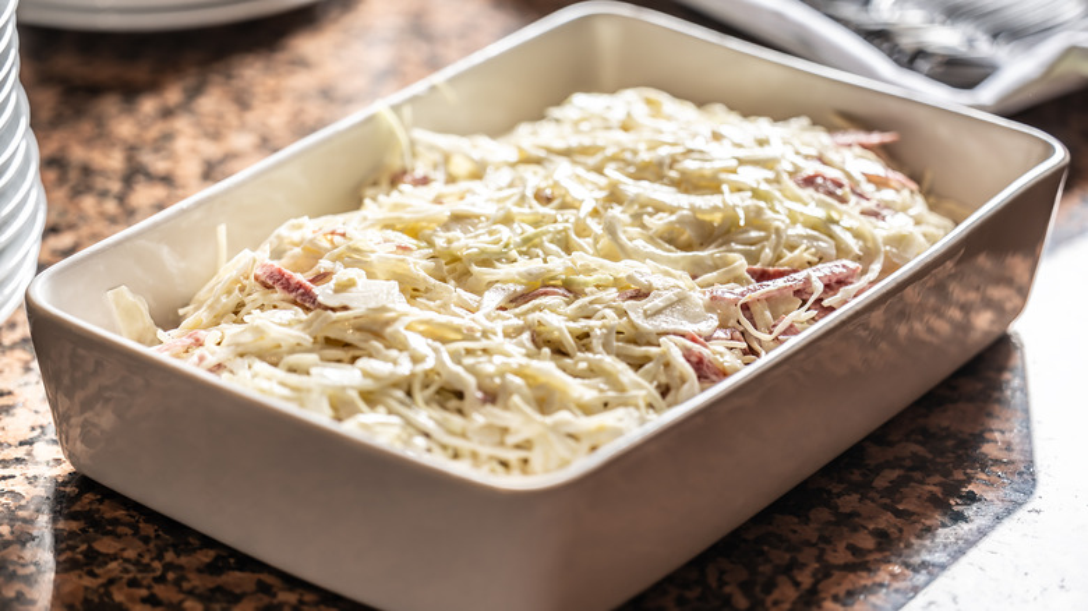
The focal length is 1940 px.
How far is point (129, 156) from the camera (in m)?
0.794
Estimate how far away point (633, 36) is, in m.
0.782
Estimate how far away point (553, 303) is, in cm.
58.3
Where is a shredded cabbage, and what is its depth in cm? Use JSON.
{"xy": [555, 278], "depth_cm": 60.0}
